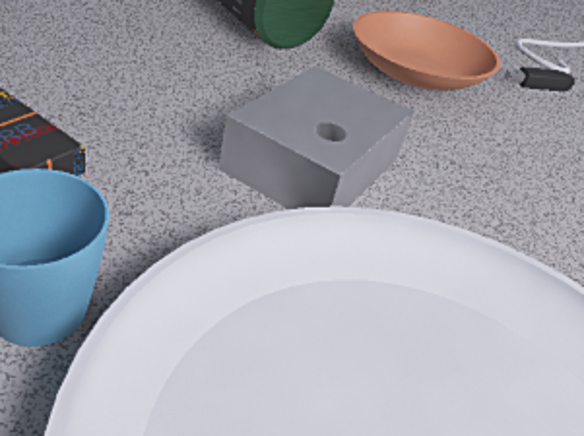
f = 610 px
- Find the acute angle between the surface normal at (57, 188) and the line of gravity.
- ~84°
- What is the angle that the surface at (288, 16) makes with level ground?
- ~90°
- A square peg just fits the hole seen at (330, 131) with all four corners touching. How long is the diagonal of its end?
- ~0.6 inches
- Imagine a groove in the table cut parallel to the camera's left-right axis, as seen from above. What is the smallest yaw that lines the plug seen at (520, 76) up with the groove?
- ~9°
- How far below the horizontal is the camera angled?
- ~39°
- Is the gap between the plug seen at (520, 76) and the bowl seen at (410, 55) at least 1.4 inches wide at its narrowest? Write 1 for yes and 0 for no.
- 0
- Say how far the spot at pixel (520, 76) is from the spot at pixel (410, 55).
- ~3.3 inches
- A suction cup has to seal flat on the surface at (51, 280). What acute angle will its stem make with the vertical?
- ~84°
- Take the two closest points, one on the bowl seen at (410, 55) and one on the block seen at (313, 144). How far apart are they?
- ~2.6 inches
